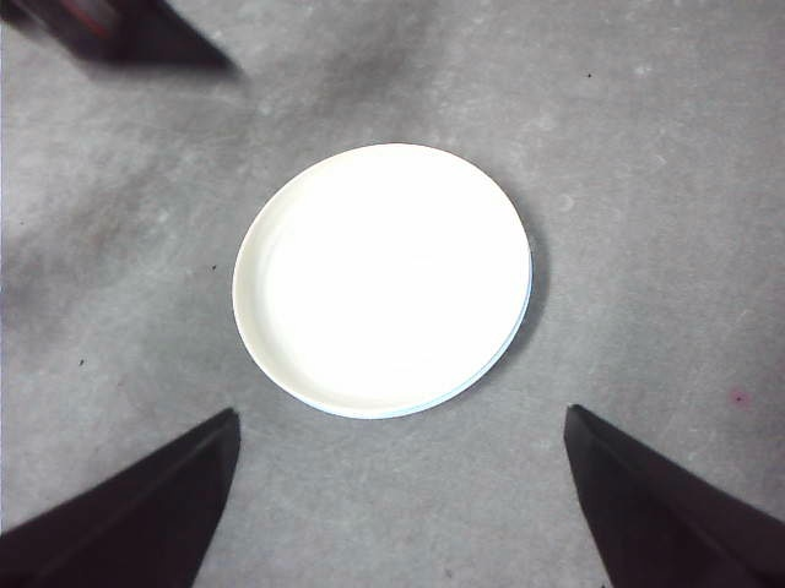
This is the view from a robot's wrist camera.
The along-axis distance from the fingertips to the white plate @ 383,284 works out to 27.1 cm.
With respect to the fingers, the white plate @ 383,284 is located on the left.
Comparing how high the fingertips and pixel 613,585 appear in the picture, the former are higher.
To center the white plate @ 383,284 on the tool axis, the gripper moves 1.4 cm to the left and 6.7 cm down.
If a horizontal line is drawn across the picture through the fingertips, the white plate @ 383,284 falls above it.
